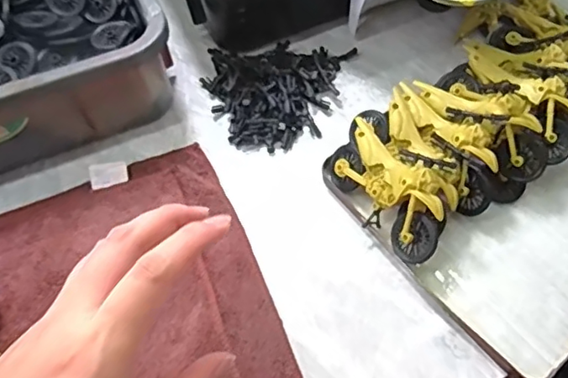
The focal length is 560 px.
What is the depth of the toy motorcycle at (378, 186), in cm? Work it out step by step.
Edge pixels: (324, 162), (437, 246)
True size ≈ 11.0 cm
Size in pixels = √((437 - 324)² + (246 - 162)²) = 141 px
Distance from the camera = focal length · true size / size in pixels = 560 · 11.0 / 141 = 43.7 cm
